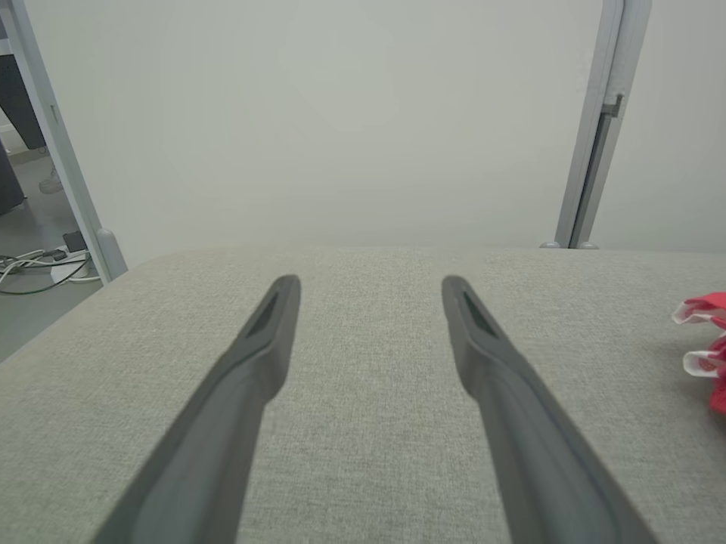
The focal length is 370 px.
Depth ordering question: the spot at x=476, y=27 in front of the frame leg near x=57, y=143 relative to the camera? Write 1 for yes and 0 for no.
1
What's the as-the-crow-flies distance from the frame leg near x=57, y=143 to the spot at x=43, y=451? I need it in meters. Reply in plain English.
The spot at x=43, y=451 lies at a distance from the frame leg near x=57, y=143 of about 0.832 m.
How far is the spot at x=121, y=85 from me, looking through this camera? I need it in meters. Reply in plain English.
The spot at x=121, y=85 has a depth from the camera of 0.702 m.
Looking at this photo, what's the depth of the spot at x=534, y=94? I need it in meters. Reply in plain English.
The camera is separated from the spot at x=534, y=94 by 0.586 m.
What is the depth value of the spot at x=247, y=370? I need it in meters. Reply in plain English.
The distance from the camera to the spot at x=247, y=370 is 0.072 m.
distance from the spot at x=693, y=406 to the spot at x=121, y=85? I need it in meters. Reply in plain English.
The 3D distance between the spot at x=693, y=406 and the spot at x=121, y=85 comes to 0.932 m.
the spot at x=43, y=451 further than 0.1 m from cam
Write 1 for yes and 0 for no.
1
